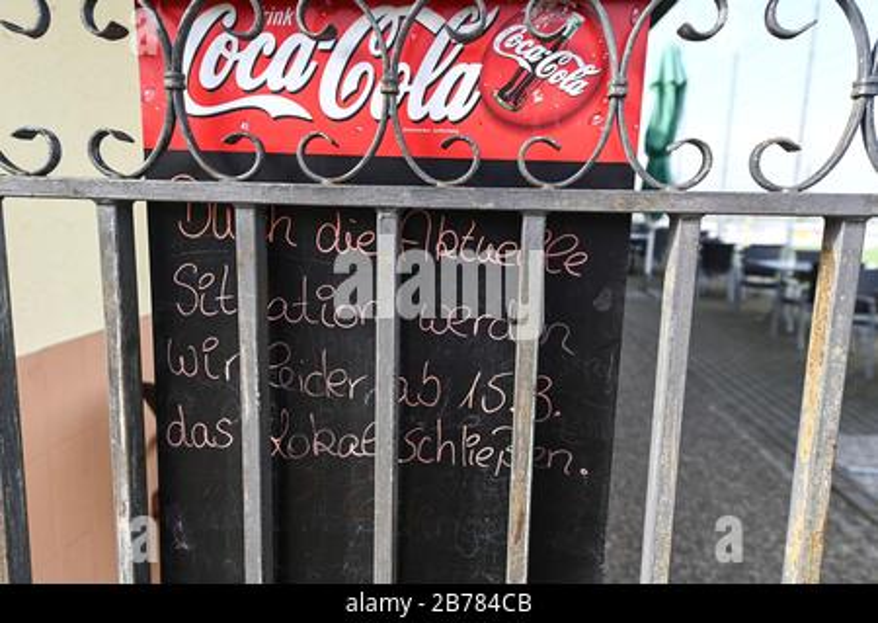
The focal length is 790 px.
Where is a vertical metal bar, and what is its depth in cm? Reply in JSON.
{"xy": [125, 389], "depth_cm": 86.1}
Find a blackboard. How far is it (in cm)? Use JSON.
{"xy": [344, 405], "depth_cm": 91.9}
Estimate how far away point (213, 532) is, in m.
0.94
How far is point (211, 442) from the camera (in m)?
0.93
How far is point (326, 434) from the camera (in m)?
0.92
